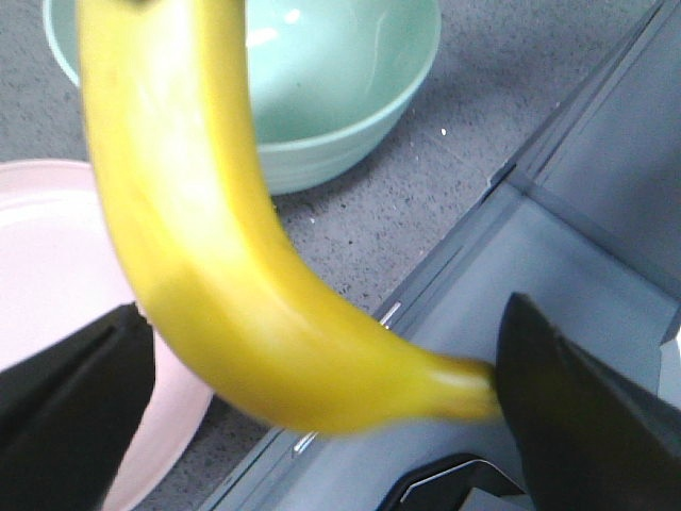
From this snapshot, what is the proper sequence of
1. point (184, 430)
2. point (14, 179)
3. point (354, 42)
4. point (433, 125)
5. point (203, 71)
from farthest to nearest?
1. point (433, 125)
2. point (354, 42)
3. point (14, 179)
4. point (184, 430)
5. point (203, 71)

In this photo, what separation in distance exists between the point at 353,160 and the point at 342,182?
6.2 centimetres

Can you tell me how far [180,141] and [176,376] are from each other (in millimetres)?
183

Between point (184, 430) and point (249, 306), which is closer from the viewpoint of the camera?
point (249, 306)

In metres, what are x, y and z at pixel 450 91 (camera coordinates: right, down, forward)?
(0.079, -0.102, 0.380)

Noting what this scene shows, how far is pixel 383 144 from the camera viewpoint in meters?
0.349

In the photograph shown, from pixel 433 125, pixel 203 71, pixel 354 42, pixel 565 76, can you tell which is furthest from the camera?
pixel 565 76

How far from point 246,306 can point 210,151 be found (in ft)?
0.104

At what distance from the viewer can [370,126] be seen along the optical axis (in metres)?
0.235

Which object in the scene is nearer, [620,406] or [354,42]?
[620,406]

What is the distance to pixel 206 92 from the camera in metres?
0.103

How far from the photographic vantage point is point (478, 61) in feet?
1.305

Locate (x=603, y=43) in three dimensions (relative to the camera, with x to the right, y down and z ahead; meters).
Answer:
(0.210, -0.151, 0.420)

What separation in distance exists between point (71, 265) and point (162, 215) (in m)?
0.209

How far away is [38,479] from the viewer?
7.1cm

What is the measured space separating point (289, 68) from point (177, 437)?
24.2 centimetres

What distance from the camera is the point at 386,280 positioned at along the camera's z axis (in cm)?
30.1

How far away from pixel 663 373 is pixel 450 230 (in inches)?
9.80

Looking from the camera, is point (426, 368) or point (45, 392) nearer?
point (45, 392)

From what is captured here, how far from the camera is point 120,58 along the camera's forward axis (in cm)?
10.3

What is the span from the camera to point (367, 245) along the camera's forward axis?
31.1 centimetres

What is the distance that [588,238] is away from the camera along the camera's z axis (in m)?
1.135

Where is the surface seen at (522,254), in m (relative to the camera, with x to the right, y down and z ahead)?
(0.382, 0.049, 1.103)
